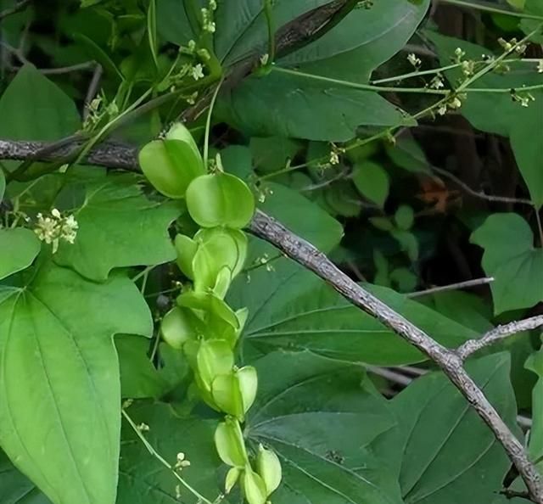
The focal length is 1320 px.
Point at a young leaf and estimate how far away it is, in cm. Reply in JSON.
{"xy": [119, 228], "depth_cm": 44.1}
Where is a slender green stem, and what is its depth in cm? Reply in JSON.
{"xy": [359, 85], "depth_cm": 51.1}
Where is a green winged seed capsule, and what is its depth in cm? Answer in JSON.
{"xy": [220, 201], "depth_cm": 42.4}
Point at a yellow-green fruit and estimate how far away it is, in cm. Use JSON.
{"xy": [231, 444], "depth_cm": 42.5}
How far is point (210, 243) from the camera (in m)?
0.43
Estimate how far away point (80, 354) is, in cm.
42.2
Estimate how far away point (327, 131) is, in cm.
54.9
